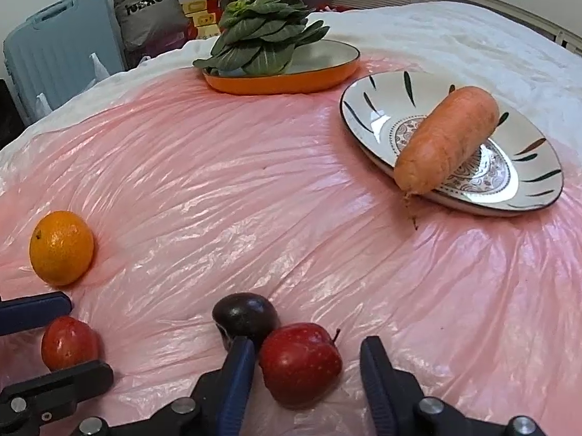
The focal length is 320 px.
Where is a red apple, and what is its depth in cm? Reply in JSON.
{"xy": [301, 363], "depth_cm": 10.5}
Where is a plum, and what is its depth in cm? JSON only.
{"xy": [244, 316], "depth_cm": 11.9}
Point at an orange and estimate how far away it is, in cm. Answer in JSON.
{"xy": [61, 248], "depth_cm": 13.9}
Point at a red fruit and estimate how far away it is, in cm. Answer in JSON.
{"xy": [71, 343], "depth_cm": 11.3}
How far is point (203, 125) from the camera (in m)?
0.218
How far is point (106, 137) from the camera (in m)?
0.214
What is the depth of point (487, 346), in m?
0.123
